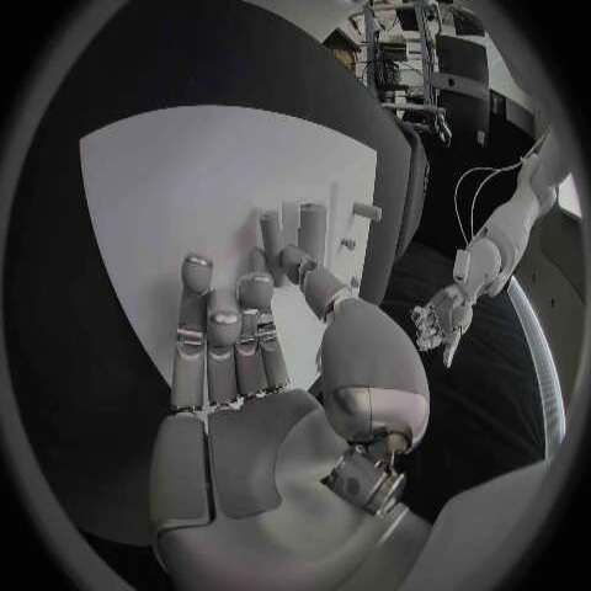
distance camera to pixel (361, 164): 232 mm
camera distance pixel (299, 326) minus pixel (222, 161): 145 mm
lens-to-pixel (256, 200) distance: 132 mm
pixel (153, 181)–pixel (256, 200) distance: 82 mm
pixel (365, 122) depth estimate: 206 mm
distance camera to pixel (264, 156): 122 mm
